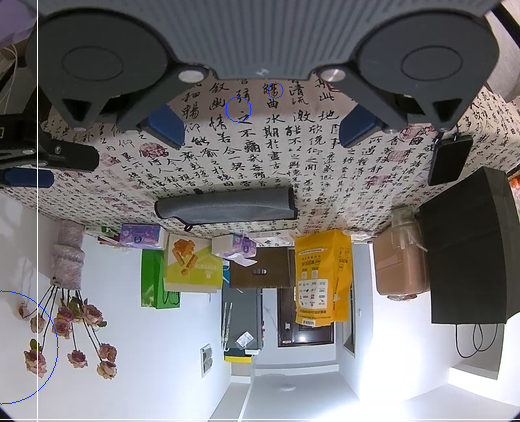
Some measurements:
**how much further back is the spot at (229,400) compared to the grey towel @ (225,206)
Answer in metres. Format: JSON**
{"value_m": 2.08}

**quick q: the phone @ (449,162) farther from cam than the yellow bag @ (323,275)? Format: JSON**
{"value": false}

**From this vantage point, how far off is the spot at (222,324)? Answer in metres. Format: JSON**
{"value_m": 3.14}

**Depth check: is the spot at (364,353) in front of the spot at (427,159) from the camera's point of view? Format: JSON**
{"value": false}

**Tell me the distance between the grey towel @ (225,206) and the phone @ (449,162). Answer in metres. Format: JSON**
{"value_m": 0.45}

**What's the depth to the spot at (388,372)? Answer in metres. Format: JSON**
{"value_m": 2.28}

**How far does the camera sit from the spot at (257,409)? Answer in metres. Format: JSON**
{"value_m": 2.55}

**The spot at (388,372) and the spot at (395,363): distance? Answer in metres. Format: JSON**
{"value_m": 0.16}

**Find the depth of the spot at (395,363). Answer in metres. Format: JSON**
{"value_m": 2.31}

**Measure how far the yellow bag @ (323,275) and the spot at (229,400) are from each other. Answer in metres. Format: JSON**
{"value_m": 3.23}

